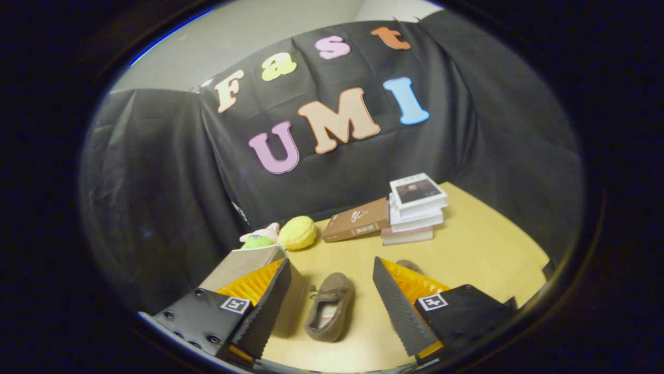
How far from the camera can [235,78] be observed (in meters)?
0.85

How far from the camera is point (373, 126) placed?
85.6 cm

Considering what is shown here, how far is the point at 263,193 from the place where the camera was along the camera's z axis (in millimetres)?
1072

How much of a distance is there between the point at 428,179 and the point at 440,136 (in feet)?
1.17

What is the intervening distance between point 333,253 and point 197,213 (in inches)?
31.93

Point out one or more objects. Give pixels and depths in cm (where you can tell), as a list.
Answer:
- brown book [357, 220]: 63.7 cm
- brown slipper-style shoe [329, 307]: 28.4 cm
- yellow table [478, 256]
- yellow plush toy [298, 233]: 64.3 cm
- tan storage box [247, 264]: 36.1 cm
- green-and-pink plush toy [259, 237]: 69.9 cm

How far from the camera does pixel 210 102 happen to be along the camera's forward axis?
35.58 inches

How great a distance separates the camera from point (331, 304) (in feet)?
0.95

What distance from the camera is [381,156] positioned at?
0.90 metres

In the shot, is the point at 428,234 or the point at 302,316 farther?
the point at 428,234

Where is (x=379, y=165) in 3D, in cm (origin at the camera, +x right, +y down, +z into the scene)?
(25.7, -13.9, 91.5)

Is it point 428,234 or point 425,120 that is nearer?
point 428,234

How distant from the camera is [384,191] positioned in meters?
0.95

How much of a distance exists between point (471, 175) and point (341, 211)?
2.859 ft

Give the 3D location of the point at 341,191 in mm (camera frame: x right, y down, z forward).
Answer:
(53, 29, 999)

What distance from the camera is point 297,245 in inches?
24.93

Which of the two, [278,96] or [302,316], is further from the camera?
[278,96]

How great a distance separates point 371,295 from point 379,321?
9.3 cm
